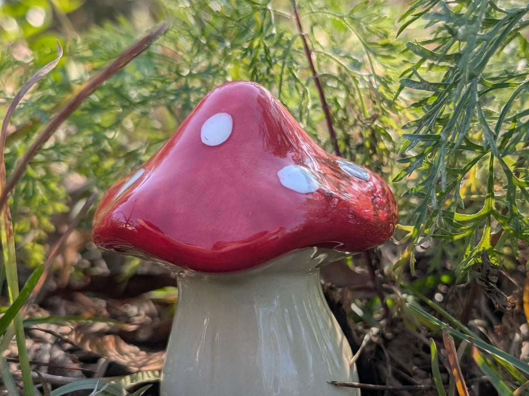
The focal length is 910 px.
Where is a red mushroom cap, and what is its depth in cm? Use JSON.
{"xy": [242, 192], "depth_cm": 22.8}
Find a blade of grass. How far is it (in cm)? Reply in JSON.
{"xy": [11, 266], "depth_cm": 24.1}
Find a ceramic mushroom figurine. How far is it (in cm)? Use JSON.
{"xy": [249, 272], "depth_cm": 23.3}
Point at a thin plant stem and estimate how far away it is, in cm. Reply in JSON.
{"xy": [335, 142], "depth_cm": 29.4}
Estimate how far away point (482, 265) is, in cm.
23.9
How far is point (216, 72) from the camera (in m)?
0.31
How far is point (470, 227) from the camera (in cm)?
23.4
